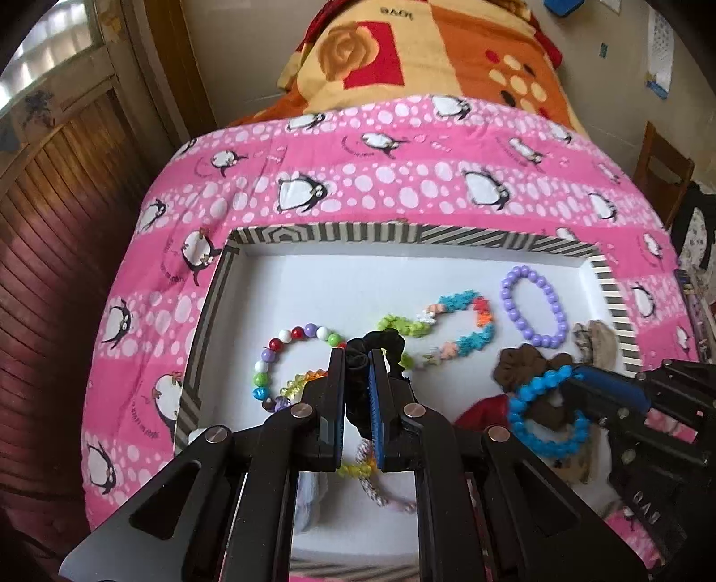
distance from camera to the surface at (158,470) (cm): 13
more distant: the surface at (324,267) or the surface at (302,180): surface at (302,180)
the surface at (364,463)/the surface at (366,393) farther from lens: surface at (364,463)
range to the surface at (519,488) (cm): 5
